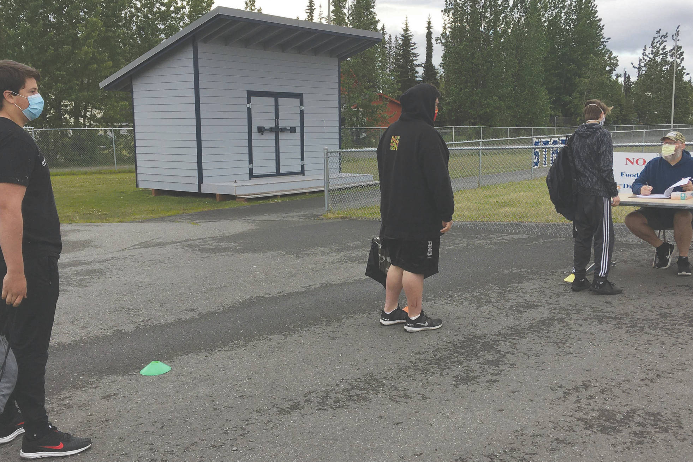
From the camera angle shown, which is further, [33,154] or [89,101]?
[89,101]

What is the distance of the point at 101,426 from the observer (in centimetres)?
345

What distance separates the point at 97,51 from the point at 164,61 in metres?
22.1

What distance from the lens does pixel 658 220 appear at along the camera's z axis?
680 centimetres

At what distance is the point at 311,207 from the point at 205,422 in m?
10.2

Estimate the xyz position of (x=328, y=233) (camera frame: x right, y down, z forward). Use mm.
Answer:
(-295, 44, 9868)

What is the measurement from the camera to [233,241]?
9.41 meters

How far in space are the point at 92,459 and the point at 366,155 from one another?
11.8 meters

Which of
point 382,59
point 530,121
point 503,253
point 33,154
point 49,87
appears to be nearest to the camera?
point 33,154

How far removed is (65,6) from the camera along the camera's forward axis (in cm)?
3388

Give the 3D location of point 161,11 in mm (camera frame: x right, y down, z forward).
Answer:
(-13896, -16542, 45303)

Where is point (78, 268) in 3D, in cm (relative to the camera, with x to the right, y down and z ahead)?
(-341, 48, 766)

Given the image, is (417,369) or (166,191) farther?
(166,191)

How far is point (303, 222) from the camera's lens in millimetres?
11135

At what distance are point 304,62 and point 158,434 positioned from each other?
14.6 m

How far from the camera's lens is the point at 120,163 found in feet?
86.4

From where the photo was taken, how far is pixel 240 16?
13812 millimetres

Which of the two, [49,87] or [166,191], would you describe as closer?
[166,191]

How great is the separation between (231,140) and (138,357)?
11.4 metres

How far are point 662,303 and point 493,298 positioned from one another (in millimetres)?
1530

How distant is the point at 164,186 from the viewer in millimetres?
16004

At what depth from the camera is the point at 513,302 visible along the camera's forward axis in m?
5.76

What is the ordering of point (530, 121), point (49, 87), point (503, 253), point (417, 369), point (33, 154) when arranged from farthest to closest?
point (530, 121), point (49, 87), point (503, 253), point (417, 369), point (33, 154)
